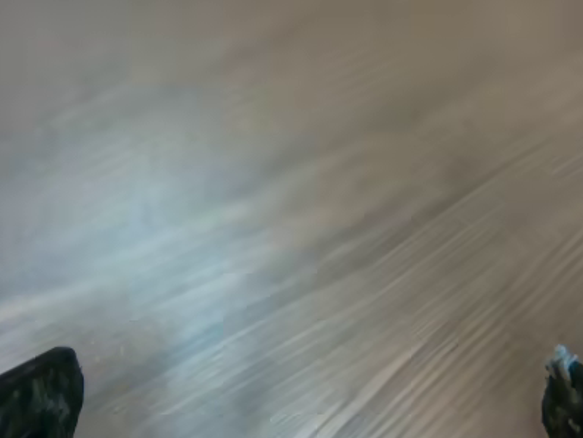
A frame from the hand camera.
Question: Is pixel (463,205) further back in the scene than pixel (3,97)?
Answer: Yes

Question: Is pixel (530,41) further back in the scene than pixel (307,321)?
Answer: Yes

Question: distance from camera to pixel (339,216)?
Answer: Around 36.8 cm

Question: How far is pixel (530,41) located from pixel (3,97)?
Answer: Around 47.3 cm

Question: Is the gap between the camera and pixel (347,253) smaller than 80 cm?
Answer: Yes

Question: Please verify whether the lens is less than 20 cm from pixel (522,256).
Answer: No

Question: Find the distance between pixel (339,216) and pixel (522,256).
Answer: Around 17.8 cm

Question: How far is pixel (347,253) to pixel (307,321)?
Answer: Around 5.9 cm

